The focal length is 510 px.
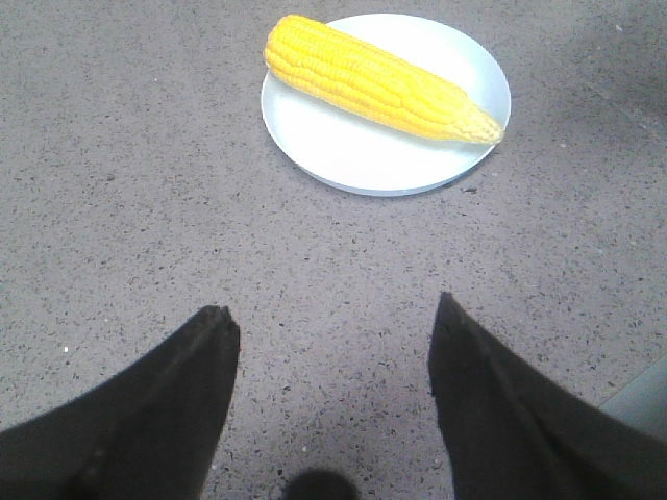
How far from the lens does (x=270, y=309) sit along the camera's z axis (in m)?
0.310

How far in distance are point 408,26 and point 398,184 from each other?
159mm

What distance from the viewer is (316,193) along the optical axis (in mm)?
357

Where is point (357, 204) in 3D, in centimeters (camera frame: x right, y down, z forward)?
(1.6, -1.5, 35.0)

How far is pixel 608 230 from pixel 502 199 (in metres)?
0.068

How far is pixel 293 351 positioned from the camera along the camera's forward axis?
296 mm

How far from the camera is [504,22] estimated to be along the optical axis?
45.3cm

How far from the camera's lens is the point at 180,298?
12.46 inches

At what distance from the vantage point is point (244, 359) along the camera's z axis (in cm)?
29.4

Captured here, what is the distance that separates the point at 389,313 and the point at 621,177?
19.3cm

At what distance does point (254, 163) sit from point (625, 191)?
25.8 centimetres

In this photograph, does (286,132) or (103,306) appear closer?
(103,306)

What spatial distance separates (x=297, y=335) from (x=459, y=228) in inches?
4.99

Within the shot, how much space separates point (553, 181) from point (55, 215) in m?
0.344

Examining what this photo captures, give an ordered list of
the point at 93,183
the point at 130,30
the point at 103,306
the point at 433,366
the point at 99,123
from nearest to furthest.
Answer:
the point at 433,366 < the point at 103,306 < the point at 93,183 < the point at 99,123 < the point at 130,30

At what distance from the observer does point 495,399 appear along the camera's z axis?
0.087m

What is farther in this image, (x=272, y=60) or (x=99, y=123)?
(x=99, y=123)

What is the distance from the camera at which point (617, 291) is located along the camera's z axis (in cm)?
31.0

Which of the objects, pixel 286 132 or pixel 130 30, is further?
pixel 130 30

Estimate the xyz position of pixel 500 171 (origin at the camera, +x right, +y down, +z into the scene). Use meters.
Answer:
(0.117, -0.039, 0.362)

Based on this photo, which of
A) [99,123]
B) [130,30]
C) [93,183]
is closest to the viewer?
[93,183]

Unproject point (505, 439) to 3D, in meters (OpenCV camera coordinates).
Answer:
(0.028, 0.034, 0.083)

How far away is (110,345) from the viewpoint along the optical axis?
0.989ft
